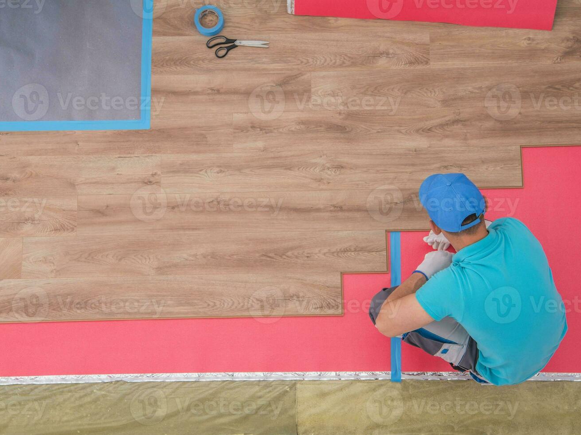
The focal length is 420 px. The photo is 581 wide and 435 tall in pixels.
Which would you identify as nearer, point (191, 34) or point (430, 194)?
point (430, 194)

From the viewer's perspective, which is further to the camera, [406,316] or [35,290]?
[35,290]

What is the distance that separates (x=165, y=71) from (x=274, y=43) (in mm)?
557

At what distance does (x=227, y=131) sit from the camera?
203 centimetres

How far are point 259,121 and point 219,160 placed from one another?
0.90 feet

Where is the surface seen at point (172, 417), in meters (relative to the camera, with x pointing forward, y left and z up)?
(1.88, 0.53, -0.90)

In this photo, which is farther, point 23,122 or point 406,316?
point 23,122

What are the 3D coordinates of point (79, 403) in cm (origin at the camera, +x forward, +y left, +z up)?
(191, 95, -84)

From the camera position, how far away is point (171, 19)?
2.10 m

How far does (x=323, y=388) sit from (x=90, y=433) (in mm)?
1059

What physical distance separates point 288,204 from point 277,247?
211 millimetres

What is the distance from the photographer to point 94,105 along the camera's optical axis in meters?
2.07

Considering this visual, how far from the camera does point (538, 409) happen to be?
185cm

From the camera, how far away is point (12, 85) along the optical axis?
6.86ft

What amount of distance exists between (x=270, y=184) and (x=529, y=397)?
1.52 metres

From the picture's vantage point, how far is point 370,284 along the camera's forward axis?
1946 mm

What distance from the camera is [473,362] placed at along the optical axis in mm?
1593

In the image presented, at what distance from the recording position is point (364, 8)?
2.03 metres

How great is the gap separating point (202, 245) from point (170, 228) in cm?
18

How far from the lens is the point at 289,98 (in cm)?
205

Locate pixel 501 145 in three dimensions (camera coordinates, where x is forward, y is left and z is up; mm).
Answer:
(1971, -1004, 343)
